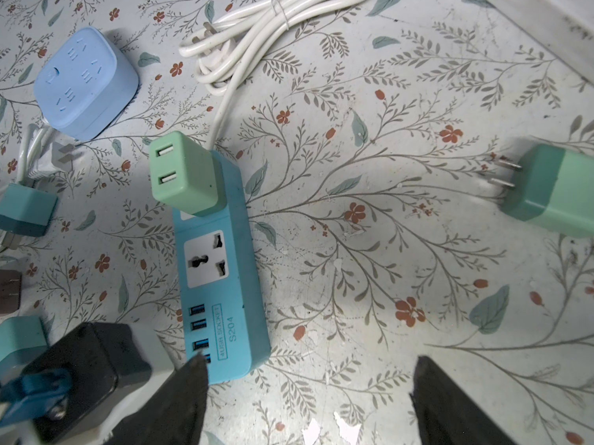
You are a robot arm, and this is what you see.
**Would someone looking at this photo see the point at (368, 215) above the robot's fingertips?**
Yes.

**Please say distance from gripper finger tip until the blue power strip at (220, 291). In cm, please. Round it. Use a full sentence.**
The blue power strip at (220, 291) lies roughly 11 cm from the fingertips.

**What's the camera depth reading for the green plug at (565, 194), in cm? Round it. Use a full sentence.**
As far as I can tell, the green plug at (565, 194) is 15 cm from the camera.

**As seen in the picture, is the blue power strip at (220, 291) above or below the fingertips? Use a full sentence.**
In the picture, the blue power strip at (220, 291) is above the fingertips.

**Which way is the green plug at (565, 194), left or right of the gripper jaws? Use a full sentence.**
With the gripper as reference, the green plug at (565, 194) sits to the right.

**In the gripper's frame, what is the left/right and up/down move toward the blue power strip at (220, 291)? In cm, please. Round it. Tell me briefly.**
Move 6 cm to the left and 4 cm down.

